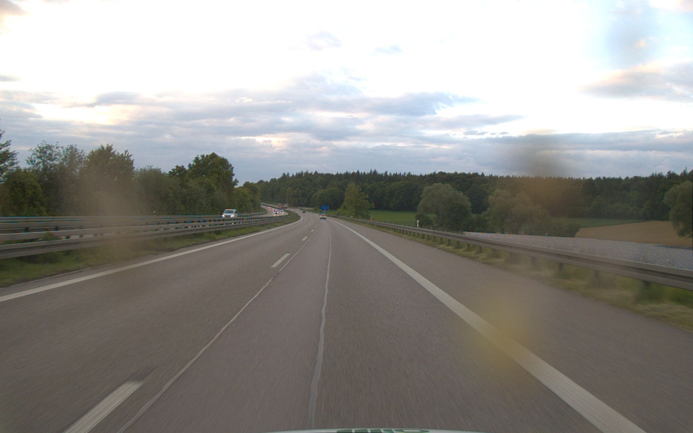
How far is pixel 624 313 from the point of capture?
9.31m

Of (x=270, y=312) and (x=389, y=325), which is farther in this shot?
(x=270, y=312)

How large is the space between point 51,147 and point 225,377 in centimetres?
6010

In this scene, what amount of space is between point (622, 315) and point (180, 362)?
6.71 m

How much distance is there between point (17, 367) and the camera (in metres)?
5.67

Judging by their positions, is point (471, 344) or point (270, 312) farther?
point (270, 312)

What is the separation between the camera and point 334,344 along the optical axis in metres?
6.83

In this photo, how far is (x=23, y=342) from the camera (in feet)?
22.0

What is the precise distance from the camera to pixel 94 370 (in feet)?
18.2

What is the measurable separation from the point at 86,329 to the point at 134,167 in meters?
75.6

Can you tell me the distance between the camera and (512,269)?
16787 mm

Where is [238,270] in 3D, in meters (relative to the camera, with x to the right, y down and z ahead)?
(-3.03, 1.45, 15.53)

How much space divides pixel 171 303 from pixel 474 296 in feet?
18.0

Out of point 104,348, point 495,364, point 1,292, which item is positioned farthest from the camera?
point 1,292

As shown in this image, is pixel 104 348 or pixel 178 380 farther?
pixel 104 348

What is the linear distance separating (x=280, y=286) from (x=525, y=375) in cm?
720

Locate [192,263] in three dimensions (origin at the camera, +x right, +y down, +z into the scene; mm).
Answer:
(-4703, 1430, 17190)

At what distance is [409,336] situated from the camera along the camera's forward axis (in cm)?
733

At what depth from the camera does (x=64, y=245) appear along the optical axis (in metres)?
16.1

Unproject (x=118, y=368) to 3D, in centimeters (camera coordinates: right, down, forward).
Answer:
(-224, 142, 559)

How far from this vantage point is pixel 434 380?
17.7ft

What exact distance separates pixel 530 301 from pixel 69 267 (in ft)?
37.1

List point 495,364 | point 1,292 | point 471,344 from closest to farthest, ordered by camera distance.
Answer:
point 495,364
point 471,344
point 1,292
